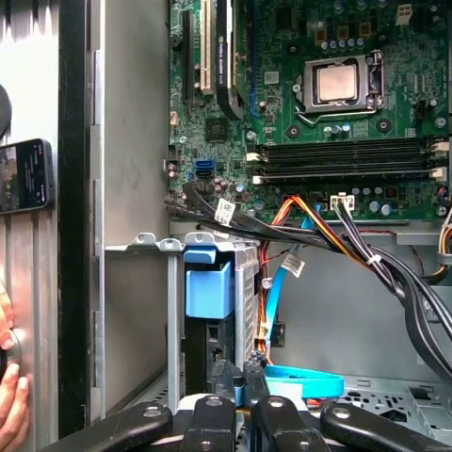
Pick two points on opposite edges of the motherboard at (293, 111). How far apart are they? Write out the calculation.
Physical span ≈ 24.4 cm
Edge pixels: (170, 111), (448, 111)
Span in the image = 448 − 170 = 278 px
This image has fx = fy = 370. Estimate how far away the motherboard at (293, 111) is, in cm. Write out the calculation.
Distance from the camera = focal length × physical span ÷ span in the image = 370 × 24.4 ÷ 278 = 32.5 cm
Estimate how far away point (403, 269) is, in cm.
25.7
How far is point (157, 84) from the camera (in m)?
0.348
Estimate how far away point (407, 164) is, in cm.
30.2
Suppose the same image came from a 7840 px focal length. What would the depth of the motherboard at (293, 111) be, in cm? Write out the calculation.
Distance from the camera = focal length × physical span ÷ span in the image = 7840 × 24.4 ÷ 278 = 688.1 cm
